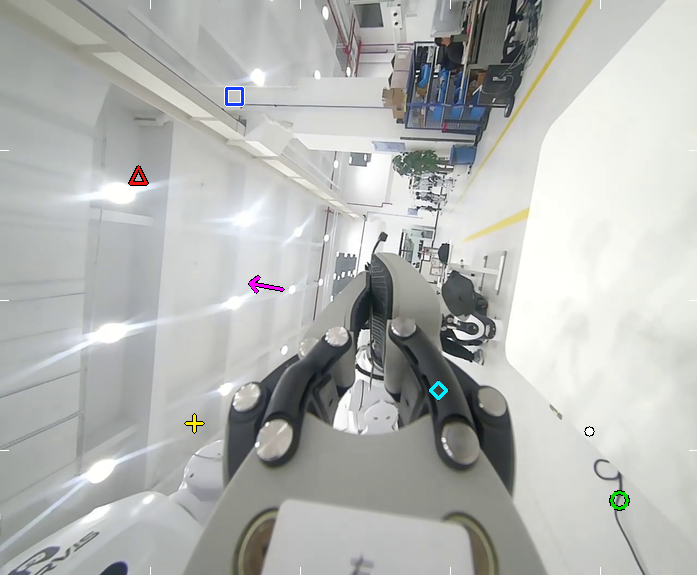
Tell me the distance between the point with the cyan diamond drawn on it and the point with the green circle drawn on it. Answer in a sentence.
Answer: Taking depth into account, the point with the cyan diamond drawn on it and the point with the green circle drawn on it are 1.60 m apart.
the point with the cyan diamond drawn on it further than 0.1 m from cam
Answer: no
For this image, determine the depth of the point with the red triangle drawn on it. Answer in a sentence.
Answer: The picture puts the point with the red triangle drawn on it at a depth of 4.23 m.
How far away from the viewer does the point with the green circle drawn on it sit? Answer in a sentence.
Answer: The picture puts the point with the green circle drawn on it at a depth of 0.96 m.
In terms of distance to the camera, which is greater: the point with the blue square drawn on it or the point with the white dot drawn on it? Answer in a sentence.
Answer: Comparing how far the point with the blue square drawn on it and the point with the white dot drawn on it are from the camera, the farther is the point with the blue square drawn on it.
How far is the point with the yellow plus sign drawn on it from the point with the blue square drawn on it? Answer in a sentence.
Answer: The 3D distance between the point with the yellow plus sign drawn on it and the point with the blue square drawn on it comes to 6.72 m.
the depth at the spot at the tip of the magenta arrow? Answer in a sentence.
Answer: In camera coordinates, the spot at the tip of the magenta arrow has a depth of 5.82 m.
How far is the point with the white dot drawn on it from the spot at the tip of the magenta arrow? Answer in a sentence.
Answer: The estimated distance from the spot at the tip of the magenta arrow to the point with the white dot drawn on it is 6.35 m.
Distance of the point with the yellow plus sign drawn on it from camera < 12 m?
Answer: yes
